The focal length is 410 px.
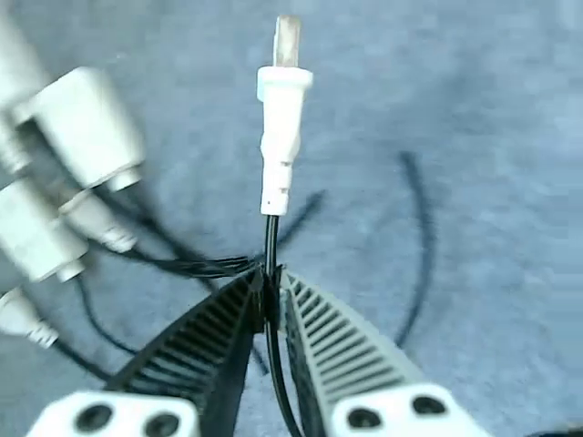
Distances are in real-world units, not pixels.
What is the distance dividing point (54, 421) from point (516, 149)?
204 millimetres

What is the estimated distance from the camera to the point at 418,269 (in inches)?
8.64

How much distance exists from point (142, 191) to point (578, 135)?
0.215 m

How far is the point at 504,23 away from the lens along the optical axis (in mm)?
178

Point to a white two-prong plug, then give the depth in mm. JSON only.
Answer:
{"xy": [281, 119], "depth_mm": 118}

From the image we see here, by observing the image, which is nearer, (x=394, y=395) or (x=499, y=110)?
(x=394, y=395)

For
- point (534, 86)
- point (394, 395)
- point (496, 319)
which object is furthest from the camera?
point (496, 319)

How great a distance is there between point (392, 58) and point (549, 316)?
16.0 centimetres

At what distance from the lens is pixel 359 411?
0.073 metres

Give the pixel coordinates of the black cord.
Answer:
[271, 237]

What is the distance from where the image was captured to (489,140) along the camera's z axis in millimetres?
194

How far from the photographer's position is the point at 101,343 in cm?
25.6

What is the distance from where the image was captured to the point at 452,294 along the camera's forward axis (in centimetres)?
22.3

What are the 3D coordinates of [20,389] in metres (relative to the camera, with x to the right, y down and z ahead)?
(-0.181, 0.114, 0.275)

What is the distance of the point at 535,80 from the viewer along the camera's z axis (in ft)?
0.603

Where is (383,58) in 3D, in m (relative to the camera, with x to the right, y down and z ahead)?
(0.042, -0.072, 0.186)

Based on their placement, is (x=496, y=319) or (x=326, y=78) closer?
(x=326, y=78)

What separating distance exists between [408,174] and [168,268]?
0.134 m

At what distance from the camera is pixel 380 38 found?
7.21 inches
